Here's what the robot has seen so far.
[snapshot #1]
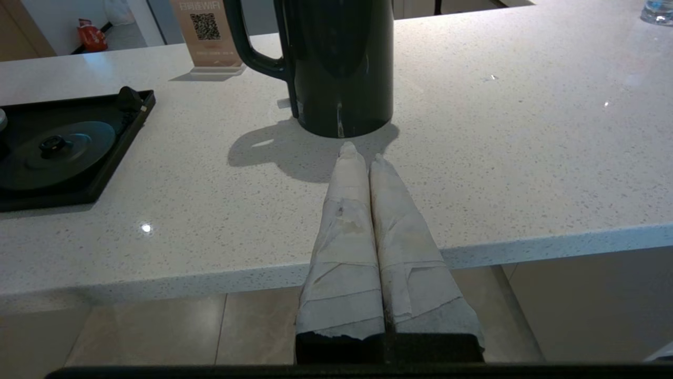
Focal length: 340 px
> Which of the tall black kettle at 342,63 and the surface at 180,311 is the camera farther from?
The surface at 180,311.
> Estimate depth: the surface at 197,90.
57.4 centimetres.
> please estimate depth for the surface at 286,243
33.1 centimetres.
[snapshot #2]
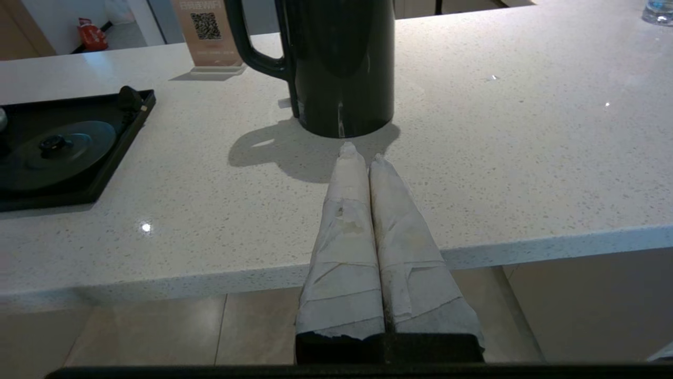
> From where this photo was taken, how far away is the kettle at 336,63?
37.7 centimetres.
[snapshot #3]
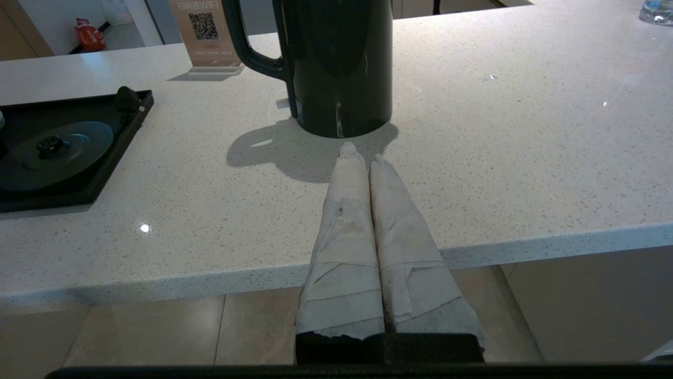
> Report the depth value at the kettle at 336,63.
37.7 centimetres.
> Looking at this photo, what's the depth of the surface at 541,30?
62.9 centimetres.
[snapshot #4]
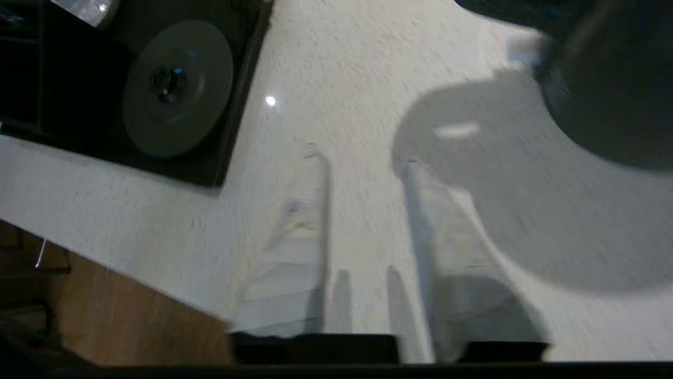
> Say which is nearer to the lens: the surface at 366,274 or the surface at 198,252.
The surface at 366,274.
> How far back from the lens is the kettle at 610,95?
16.0 centimetres.
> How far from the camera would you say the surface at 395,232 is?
25.0 centimetres.
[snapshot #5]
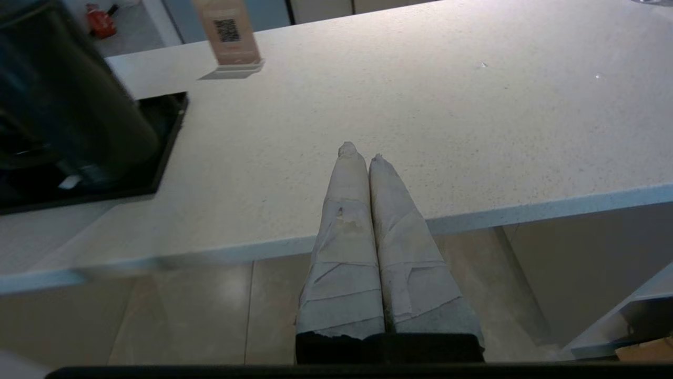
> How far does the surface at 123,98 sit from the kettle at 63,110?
7.7 centimetres.
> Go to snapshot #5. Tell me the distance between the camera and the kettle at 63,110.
40.5 centimetres.
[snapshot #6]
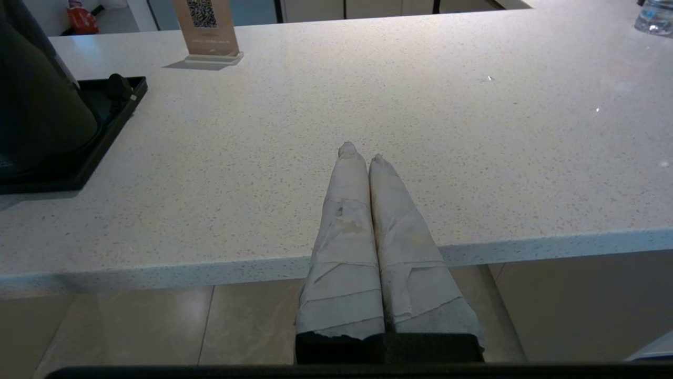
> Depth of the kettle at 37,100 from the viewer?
35.6 centimetres.
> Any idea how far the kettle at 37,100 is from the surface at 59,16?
356.8 centimetres.
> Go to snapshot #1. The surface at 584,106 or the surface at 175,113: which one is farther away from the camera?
The surface at 175,113.
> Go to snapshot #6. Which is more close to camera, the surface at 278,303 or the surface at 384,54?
The surface at 384,54.
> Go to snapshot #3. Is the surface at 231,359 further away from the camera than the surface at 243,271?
Yes.
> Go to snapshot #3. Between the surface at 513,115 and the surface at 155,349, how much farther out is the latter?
65.2 centimetres.
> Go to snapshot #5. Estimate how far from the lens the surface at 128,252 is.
43.3 centimetres.
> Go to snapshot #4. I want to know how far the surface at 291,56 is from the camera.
31.1 centimetres.
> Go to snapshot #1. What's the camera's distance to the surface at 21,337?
99.6 centimetres.
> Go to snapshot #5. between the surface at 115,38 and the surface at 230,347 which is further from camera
The surface at 115,38.
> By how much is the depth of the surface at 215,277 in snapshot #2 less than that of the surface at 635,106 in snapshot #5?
16.6 centimetres.
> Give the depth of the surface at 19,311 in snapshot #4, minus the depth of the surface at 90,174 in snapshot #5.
93.2 centimetres.
